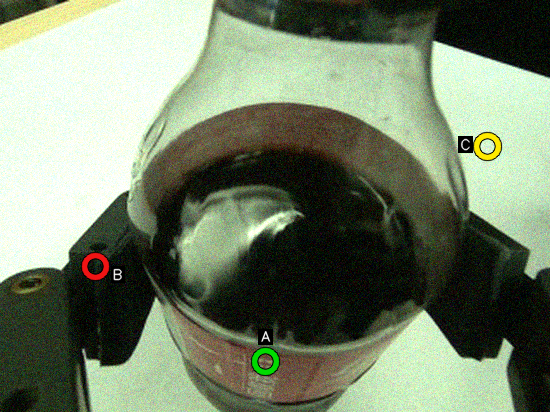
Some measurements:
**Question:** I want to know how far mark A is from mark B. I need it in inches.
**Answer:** 1.5in.

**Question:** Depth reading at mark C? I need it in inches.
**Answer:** 12.1in.

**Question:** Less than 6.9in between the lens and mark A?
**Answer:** Yes.

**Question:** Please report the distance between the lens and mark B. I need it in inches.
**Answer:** 2.9in.

